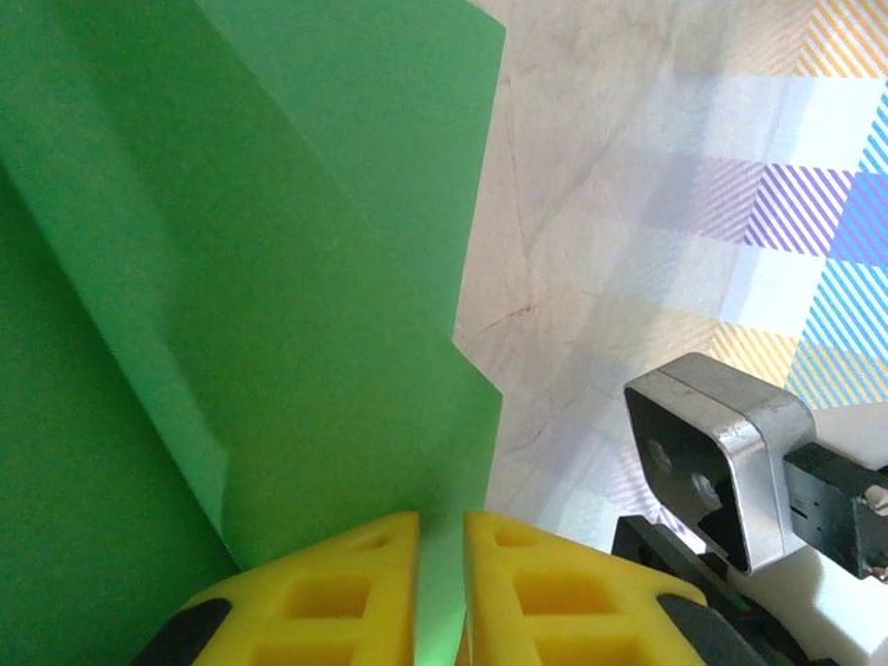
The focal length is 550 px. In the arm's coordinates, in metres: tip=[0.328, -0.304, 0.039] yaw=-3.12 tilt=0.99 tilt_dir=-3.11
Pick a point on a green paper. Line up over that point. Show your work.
Green paper: pixel (108, 540)
Where the gripper would land: (426, 533)
Error right in the image ≈ -0.040 m
Error up in the image ≈ 0.025 m
Image right, in the arm's axes = (cos(yaw), sin(yaw)) = (cos(-3.12), sin(-3.12)) = (-1.000, -0.022)
Image up, in the arm's axes = (-sin(yaw), cos(yaw)) = (0.022, -1.000)
Move = error right · image right + error up · image up = -0.040 · (-1.000, -0.022) + 0.025 · (0.022, -1.000) = (0.041, -0.024) m
Goal = tip + move = (0.328, -0.304) + (0.041, -0.024) = (0.369, -0.328) m
Length of the move = √(0.041² + (-0.024)²) = 0.048 m
Lined up before moving (within 0.02 m)? 0.048 ≥ 0.02, so no
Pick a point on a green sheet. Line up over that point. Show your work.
Green sheet: pixel (254, 285)
Where the gripper would land: (426, 533)
Error right in the image ≈ -0.019 m
Error up in the image ≈ 0.049 m
Image right, in the arm's axes = (cos(yaw), sin(yaw)) = (cos(-3.12), sin(-3.12)) = (-1.000, -0.022)
Image up, in the arm's axes = (-sin(yaw), cos(yaw)) = (0.022, -1.000)
Move = error right · image right + error up · image up = -0.019 · (-1.000, -0.022) + 0.049 · (0.022, -1.000) = (0.020, -0.049) m
Goal = tip + move = (0.328, -0.304) + (0.020, -0.049) = (0.348, -0.353) m
Length of the move = √(0.020² + (-0.049)²) = 0.053 m
Lined up before moving (within 0.02 m)? 0.053 ≥ 0.02, so no
